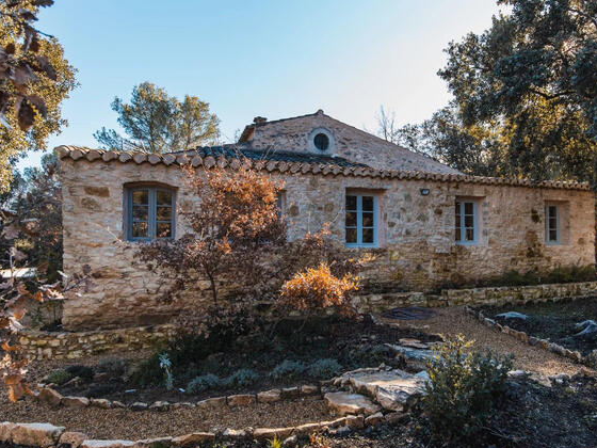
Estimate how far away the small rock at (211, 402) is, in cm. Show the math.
Edges: (196, 404), (226, 400)
Actual span ~ 31.7 cm
Apparent span = sqrt((226 - 196)**2 + (404 - 400)**2) = 30 px
Focal length ~ 390 px
Depth = focal length * actual span / apparent span = 390 * 31.7 / 30 = 412.1 cm
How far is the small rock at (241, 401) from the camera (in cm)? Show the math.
Edges: (227, 401), (255, 398)
Actual span ~ 30.4 cm
Apparent span = sqrt((255 - 227)**2 + (401 - 398)**2) = 28 px
Depth = focal length * actual span / apparent span = 390 * 30.4 / 28 = 423.4 cm
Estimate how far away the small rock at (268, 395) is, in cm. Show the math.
Edges: (256, 397), (281, 394)
Actual span ~ 26.4 cm
Apparent span = sqrt((281 - 256)**2 + (397 - 394)**2) = 25 px
Depth = focal length * actual span / apparent span = 390 * 26.4 / 25 = 411.8 cm
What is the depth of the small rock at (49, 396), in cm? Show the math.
Edges: (38, 391), (61, 402)
Actual span ~ 29.1 cm
Apparent span = sqrt((61 - 38)**2 + (402 - 391)**2) = 25 px
Depth = focal length * actual span / apparent span = 390 * 29.1 / 25 = 454.0 cm
